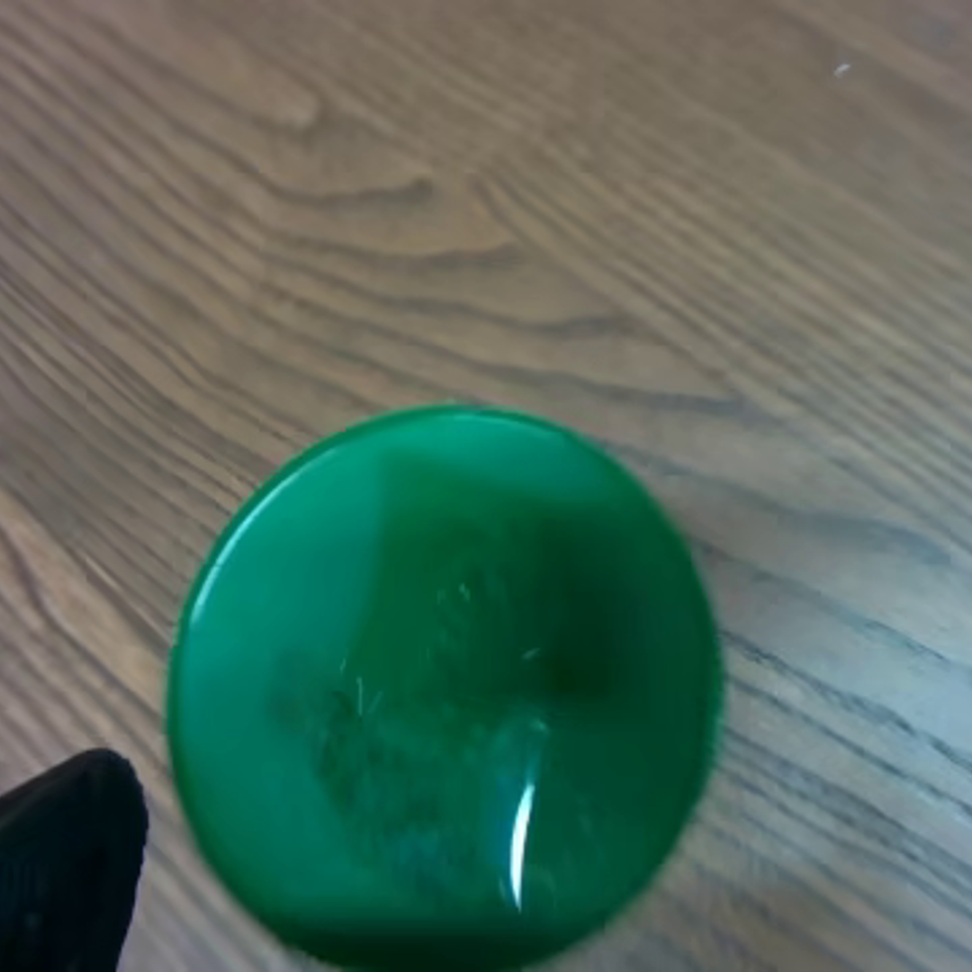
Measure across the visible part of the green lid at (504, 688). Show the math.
Real size: about 6.4 cm
Endpoints: (168, 688), (719, 688)
Size in pixels = 719 - 168 = 551 px
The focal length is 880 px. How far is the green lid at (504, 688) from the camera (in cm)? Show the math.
Distance = focal length * real size / size in pixels = 880 * 6.4 / 551 = 10.2 cm
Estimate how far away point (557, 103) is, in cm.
21.6
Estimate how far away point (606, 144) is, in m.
0.21
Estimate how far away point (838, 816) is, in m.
0.17
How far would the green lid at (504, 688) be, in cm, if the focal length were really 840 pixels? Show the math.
Distance = focal length * real size / size in pixels = 840 * 6.4 / 551 = 9.8 cm
